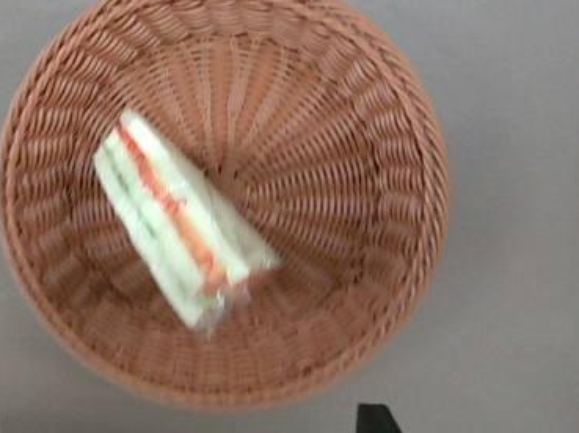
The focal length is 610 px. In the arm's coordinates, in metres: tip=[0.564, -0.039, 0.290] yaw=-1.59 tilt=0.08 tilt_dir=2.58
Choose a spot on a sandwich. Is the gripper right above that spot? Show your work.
Sandwich: pixel (184, 217)
Where the gripper would land: (215, 236)
Gap right in the image ≈ -0.018 m
Gap up in the image ≈ 0.008 m
Image right, in the arm's axes = (cos(yaw), sin(yaw)) = (cos(-1.59), sin(-1.59)) = (-0.019, -1.000)
Image up, in the arm's axes = (-sin(yaw), cos(yaw)) = (1.000, -0.019)
Move = gap right * image right + gap up * image up = -0.018 * (-0.019, -1.000) + 0.008 * (1.000, -0.019) = (0.008, 0.018) m
Goal = tip + move = (0.564, -0.039) + (0.008, 0.018) = (0.572, -0.021) m
Distance to move = sqrt(0.008^2 + 0.018^2) = 0.01970 m
Lined up (within 0.02 m)? 0.01970 < 0.02, so yes
